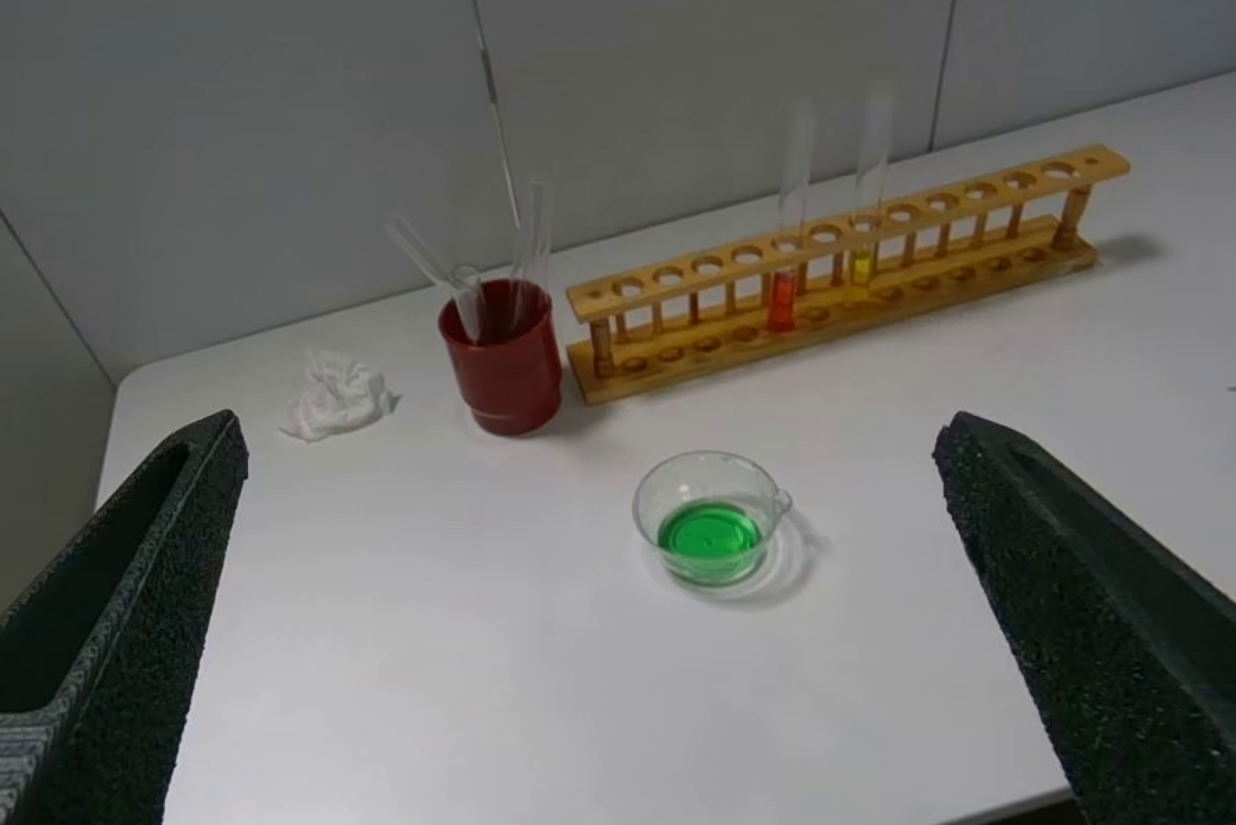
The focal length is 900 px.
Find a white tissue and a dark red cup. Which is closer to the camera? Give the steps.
White tissue: pixel (342, 404), depth ~ 70.3 cm
Dark red cup: pixel (509, 372), depth ~ 61.8 cm
Comparison: 61.8 < 70.3
Closer to the camera: dark red cup
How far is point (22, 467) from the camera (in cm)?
89.2
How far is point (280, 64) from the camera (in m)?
0.673
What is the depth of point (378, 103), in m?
0.707
